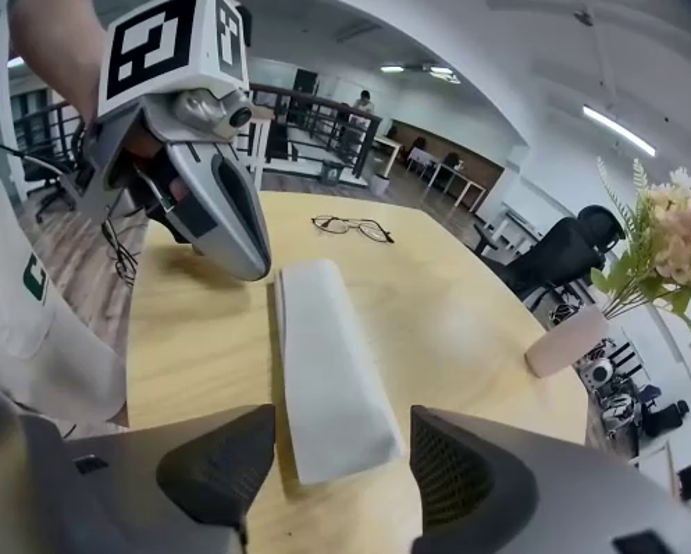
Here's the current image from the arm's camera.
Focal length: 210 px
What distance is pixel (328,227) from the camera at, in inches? 12.6 in.
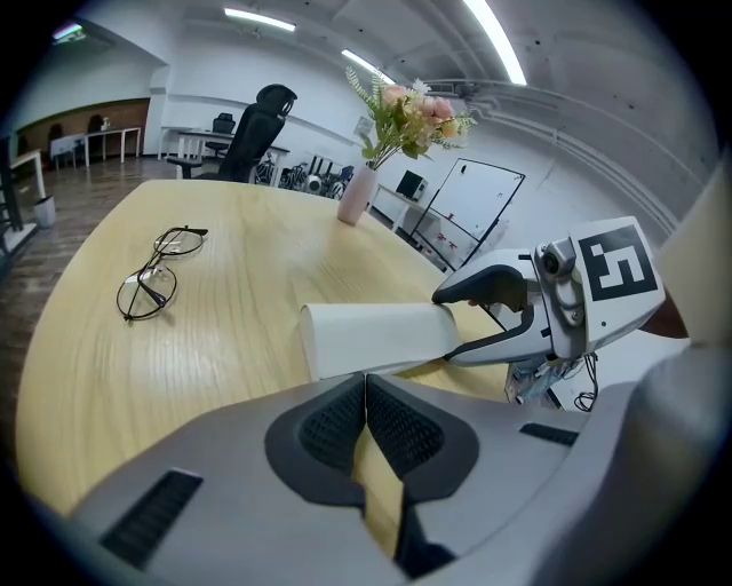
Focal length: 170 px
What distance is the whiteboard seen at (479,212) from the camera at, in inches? 72.8 in.
